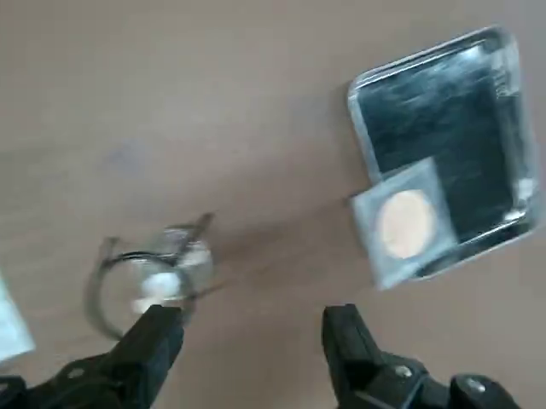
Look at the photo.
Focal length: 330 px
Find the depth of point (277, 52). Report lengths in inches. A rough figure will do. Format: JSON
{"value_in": 14}
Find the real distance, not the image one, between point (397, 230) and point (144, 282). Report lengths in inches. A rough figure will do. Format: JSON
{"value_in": 12}
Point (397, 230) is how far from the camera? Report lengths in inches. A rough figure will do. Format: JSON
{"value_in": 15}
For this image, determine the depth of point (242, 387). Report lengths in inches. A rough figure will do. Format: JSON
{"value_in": 17}
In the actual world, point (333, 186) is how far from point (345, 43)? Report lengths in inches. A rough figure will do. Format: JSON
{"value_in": 6}
